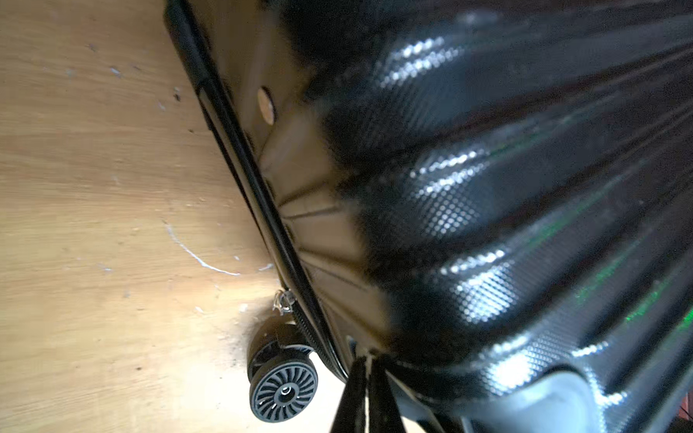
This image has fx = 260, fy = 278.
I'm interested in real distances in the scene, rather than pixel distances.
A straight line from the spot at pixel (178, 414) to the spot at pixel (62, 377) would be 8.0 centimeters long.
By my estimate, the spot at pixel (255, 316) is 23.5 centimeters from the camera.
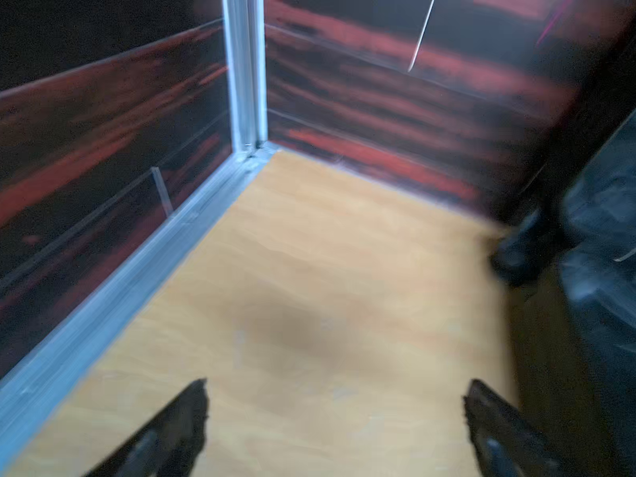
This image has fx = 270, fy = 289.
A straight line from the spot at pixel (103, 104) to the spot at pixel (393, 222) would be 34.4 centimeters long.
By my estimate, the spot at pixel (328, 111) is 40.4 centimeters from the camera.
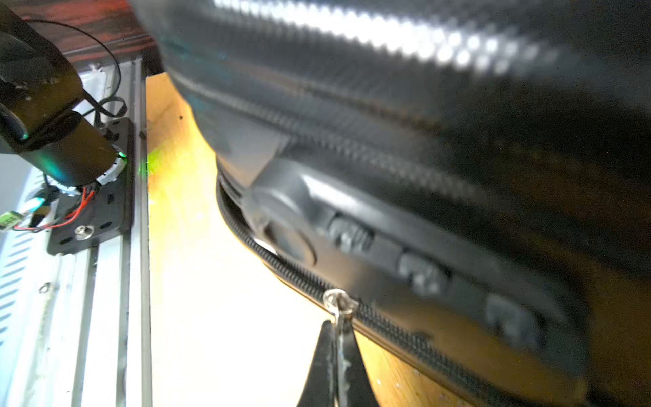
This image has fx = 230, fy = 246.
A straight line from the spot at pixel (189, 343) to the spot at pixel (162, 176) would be 19.1 centimeters long.
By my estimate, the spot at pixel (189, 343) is 18.3 centimeters from the camera.
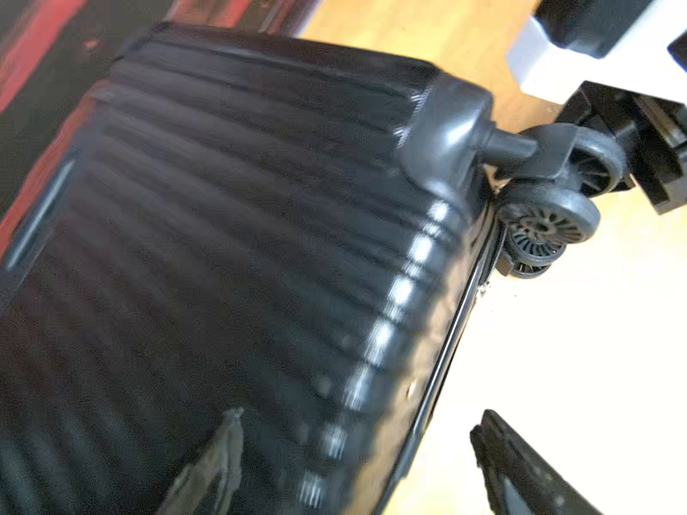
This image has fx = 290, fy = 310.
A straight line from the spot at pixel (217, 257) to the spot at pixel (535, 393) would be 30.1 centimeters long.
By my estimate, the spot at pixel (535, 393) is 27.1 centimeters from the camera.
